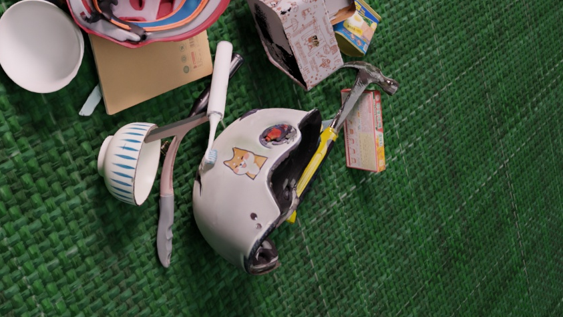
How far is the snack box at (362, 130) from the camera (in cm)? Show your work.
Edge pixels: (366, 90), (372, 172)
Real span ≈ 15.8 cm
Span in pixels = √((372 - 366)² + (172 - 90)²) = 82 px
Focal length ≈ 610 px
Depth = focal length × real span / span in pixels = 610 × 15.8 / 82 = 117.5 cm
